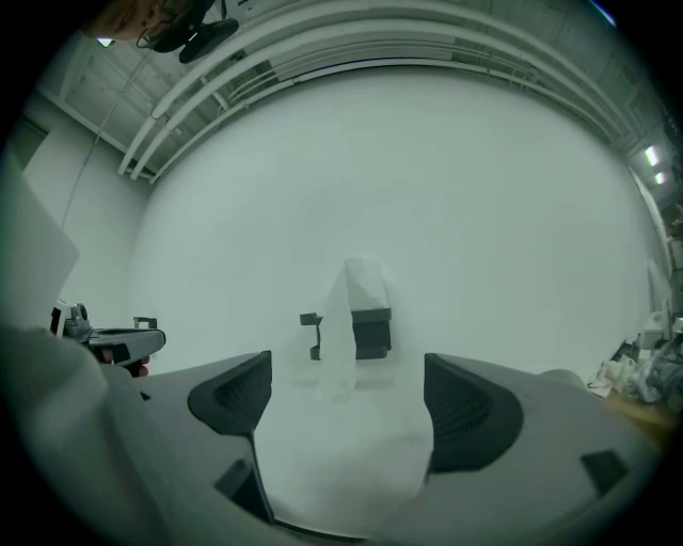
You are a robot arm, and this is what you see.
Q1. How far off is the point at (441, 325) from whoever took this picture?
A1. 32.9 centimetres

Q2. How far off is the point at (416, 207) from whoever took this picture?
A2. 39.1 centimetres

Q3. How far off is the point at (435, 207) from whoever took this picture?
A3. 38.1 centimetres

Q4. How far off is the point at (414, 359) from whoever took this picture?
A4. 32.8 centimetres

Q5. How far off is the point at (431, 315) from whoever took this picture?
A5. 33.8 centimetres

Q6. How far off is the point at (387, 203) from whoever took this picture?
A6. 41.0 centimetres

